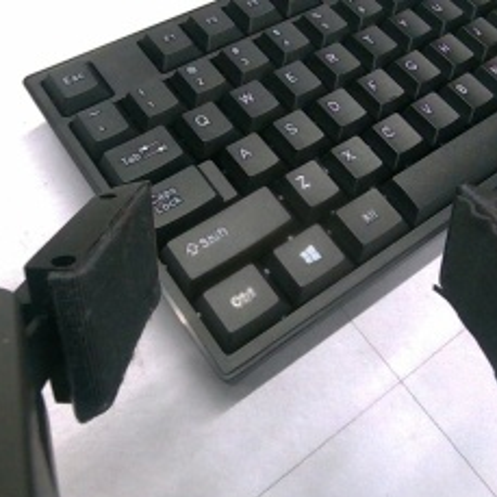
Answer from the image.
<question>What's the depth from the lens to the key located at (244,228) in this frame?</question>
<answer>0.140 m</answer>
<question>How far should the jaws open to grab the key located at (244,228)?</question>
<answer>0.016 m</answer>
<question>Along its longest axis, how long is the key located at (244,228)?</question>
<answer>0.038 m</answer>
